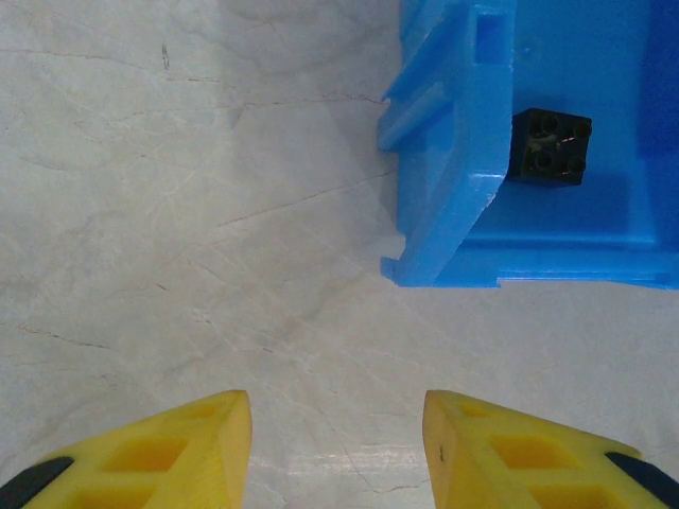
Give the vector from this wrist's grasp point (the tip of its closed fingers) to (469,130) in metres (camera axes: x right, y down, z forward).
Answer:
(0.031, -0.064, 0.003)

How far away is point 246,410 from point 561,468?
59 millimetres

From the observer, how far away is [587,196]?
8.43 inches

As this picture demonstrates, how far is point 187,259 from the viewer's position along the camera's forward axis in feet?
0.654

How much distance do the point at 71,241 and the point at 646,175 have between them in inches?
11.17

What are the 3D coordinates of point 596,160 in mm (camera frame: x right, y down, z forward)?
(137, -49, 214)

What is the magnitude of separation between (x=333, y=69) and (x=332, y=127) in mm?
28

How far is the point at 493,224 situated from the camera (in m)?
0.210

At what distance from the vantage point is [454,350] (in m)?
0.217

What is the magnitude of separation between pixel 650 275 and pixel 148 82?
0.233 m

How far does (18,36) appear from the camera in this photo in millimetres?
184

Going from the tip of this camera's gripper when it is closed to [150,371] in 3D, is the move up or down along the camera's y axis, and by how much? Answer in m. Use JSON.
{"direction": "down", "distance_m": 0.021}

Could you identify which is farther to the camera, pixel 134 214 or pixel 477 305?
pixel 477 305

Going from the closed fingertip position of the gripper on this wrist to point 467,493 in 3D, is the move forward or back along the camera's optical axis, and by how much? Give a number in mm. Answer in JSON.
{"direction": "back", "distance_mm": 27}

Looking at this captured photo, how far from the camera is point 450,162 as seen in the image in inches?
4.07

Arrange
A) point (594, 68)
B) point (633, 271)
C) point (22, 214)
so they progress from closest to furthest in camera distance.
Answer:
point (633, 271)
point (22, 214)
point (594, 68)

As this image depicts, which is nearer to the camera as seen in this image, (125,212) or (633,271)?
(633,271)

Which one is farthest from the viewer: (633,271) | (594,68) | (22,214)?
(594,68)

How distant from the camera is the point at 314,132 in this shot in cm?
20.1

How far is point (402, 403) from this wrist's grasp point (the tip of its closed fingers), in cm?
13.5

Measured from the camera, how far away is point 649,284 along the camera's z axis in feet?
0.560

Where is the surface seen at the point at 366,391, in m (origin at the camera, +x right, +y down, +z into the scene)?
(0.017, 0.070, 0.214)

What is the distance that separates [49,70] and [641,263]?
0.267 meters

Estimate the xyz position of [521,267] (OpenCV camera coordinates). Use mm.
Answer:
(72, 5, 159)

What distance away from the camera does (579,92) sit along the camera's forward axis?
0.211 metres

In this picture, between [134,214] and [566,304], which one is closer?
[134,214]

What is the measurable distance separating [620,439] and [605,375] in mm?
39
